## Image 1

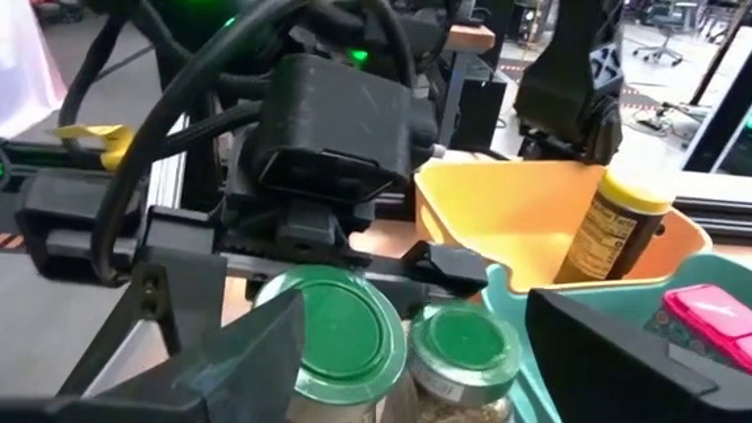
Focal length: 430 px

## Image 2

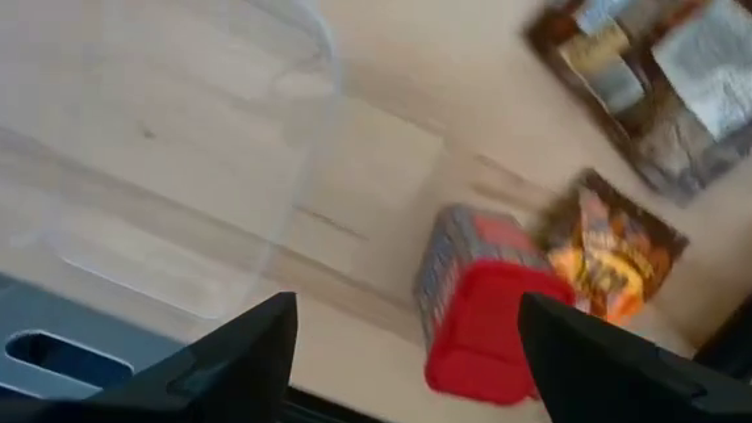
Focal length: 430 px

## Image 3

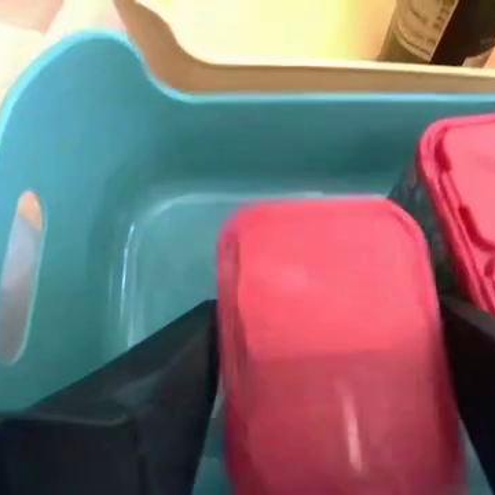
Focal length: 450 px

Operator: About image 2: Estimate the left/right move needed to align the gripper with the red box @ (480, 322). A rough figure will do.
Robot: 3 cm right.
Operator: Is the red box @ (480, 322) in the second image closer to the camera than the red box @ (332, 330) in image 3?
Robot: Nope.
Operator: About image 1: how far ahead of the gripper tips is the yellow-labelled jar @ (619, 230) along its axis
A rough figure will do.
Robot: 20 cm.
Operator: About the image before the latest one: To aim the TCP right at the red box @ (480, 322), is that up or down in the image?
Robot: Down.
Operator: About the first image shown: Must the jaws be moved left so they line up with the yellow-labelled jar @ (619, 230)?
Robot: Nope.
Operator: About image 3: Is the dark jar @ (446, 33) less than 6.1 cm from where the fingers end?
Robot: Nope.
